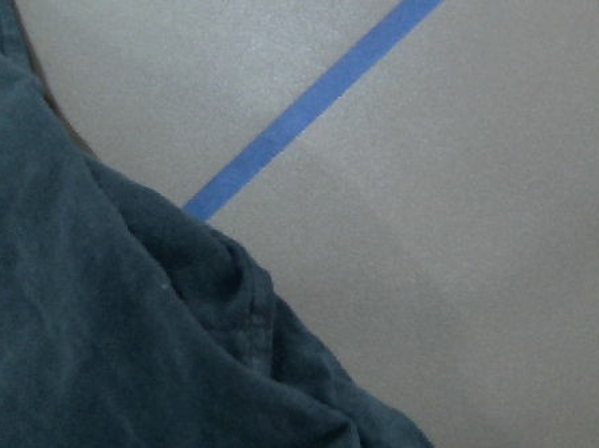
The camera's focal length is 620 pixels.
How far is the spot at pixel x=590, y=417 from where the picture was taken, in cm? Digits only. 15.8
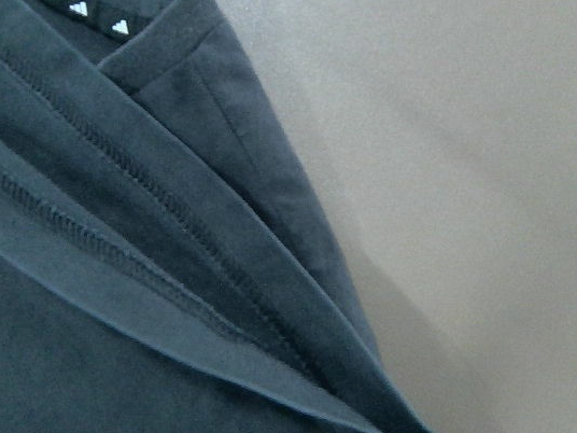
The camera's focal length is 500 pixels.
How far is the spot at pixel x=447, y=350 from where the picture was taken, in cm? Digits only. 16.2
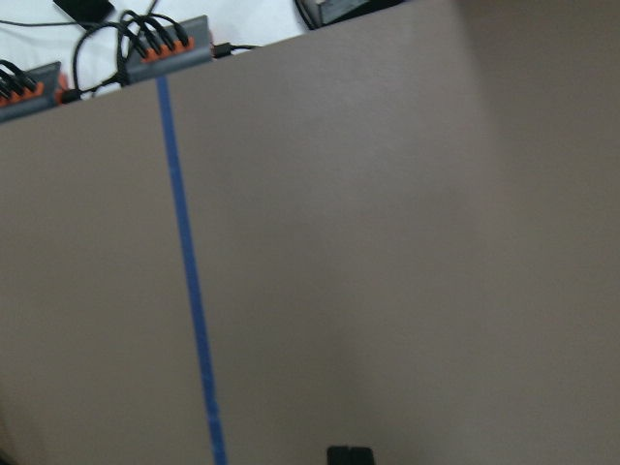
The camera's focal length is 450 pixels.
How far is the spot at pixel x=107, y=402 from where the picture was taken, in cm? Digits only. 34.4
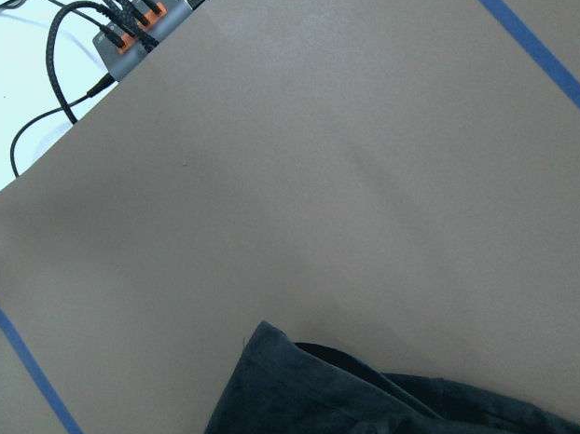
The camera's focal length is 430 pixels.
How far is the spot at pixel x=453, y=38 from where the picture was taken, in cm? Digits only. 26.7
